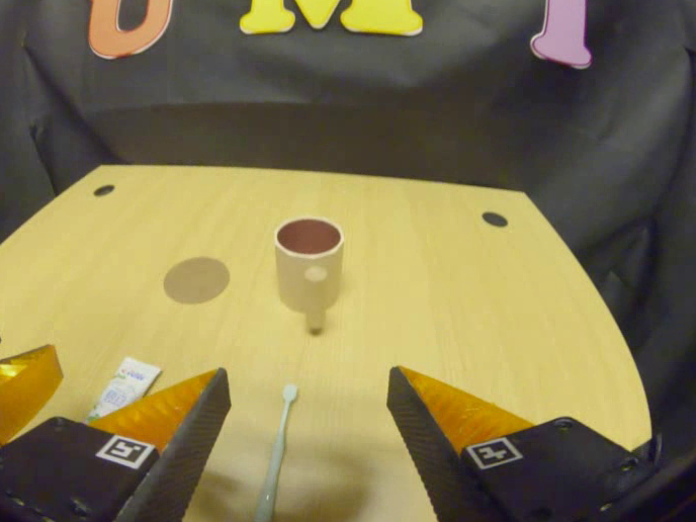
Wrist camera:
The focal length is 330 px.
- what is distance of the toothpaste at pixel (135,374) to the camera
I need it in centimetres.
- Somewhere near 28.2 cm.
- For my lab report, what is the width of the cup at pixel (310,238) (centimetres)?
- Roughly 6.4 cm.
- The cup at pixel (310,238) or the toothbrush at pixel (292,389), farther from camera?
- I'd go with the cup.
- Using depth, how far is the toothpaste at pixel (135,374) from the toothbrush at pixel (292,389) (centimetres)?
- roughly 16.0 cm
